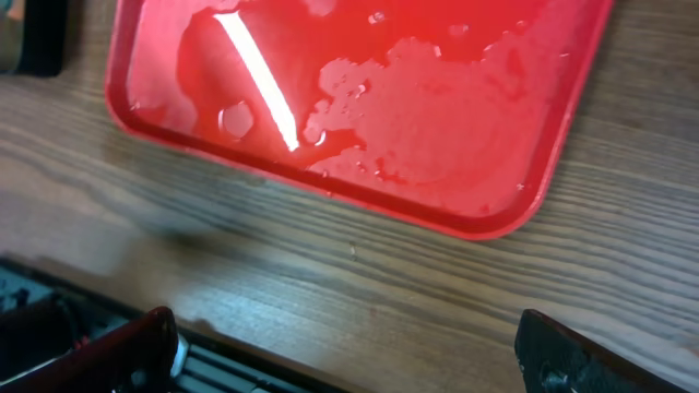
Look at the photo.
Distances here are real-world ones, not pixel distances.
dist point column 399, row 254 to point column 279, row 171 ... 0.125 m.
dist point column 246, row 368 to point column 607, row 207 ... 0.328 m.
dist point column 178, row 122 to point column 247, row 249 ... 0.141 m.
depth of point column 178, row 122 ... 0.343 m.
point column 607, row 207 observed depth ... 0.249 m.
